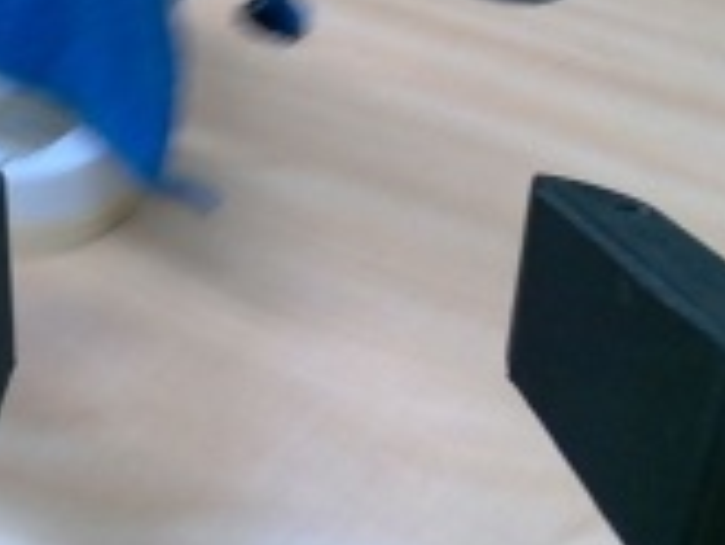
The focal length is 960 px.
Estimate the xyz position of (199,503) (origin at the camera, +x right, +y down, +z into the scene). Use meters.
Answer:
(-0.033, 0.046, 0.190)

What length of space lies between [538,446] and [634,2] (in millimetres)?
212

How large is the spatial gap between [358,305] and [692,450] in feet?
0.51

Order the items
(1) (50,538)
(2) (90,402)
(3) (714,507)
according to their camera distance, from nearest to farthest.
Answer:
(3) (714,507), (1) (50,538), (2) (90,402)

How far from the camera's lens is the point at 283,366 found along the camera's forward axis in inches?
8.57

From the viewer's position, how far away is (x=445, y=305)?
240 mm

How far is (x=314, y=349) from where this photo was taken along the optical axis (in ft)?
0.73

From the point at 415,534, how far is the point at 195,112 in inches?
5.60

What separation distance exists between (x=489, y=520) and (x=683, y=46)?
212 millimetres

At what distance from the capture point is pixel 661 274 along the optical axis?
8.9cm

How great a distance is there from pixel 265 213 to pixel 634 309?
0.562ft

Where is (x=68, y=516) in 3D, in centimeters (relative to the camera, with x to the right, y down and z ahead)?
(-5.8, 4.8, 18.2)

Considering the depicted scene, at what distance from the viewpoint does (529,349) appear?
0.361ft

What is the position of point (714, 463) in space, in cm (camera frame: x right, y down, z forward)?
(2.7, 1.5, 8.1)

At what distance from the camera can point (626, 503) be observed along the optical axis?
92 millimetres

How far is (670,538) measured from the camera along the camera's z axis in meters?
0.09

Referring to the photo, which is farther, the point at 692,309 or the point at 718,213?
the point at 718,213

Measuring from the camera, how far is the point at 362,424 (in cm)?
21.1

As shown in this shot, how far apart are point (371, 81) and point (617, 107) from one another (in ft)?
0.25

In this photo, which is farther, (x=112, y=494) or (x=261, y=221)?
(x=261, y=221)

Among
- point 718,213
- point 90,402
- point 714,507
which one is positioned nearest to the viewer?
point 714,507

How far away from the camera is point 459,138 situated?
28.9 cm

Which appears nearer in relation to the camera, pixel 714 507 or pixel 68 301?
pixel 714 507
